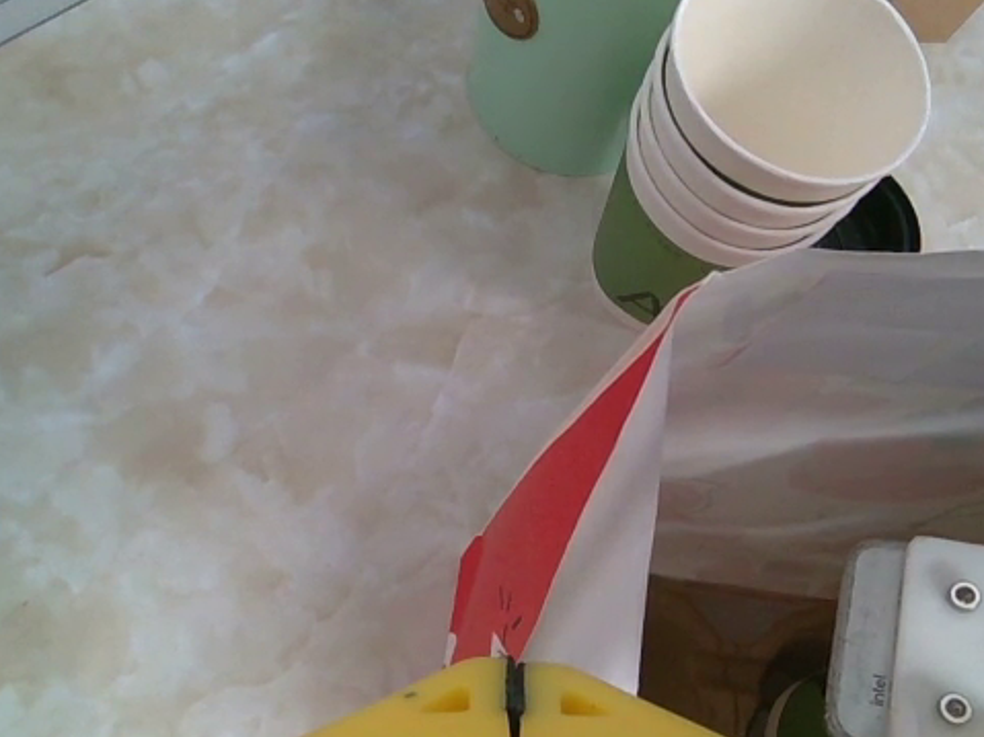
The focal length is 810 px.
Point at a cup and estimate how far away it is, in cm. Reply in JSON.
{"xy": [796, 70], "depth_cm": 29.6}
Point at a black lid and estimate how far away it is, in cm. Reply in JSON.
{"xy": [882, 224], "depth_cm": 39.7}
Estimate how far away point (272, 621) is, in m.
0.330
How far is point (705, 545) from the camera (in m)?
0.302
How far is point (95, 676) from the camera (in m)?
0.314
